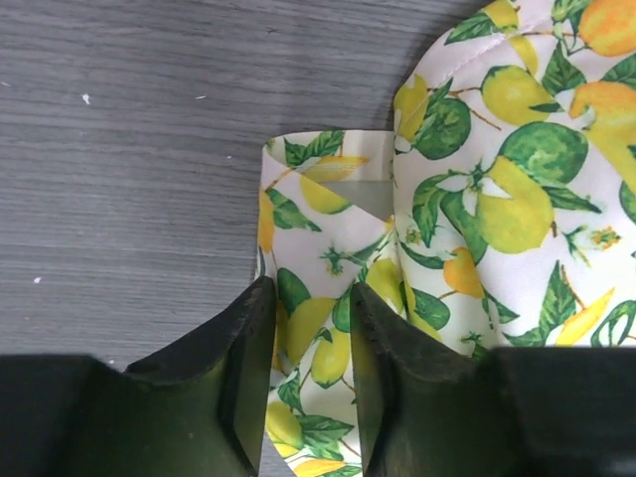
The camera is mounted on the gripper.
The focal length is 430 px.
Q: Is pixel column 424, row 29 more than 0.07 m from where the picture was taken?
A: yes
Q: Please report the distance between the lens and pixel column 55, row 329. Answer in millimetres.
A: Somewhere near 171 mm.
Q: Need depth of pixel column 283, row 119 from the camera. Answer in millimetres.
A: The depth is 149 mm.
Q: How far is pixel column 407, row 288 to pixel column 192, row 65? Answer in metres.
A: Somewhere around 0.103 m.
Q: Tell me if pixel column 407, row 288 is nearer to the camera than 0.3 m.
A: yes
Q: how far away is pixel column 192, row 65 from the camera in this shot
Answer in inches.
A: It's about 5.5 in away.
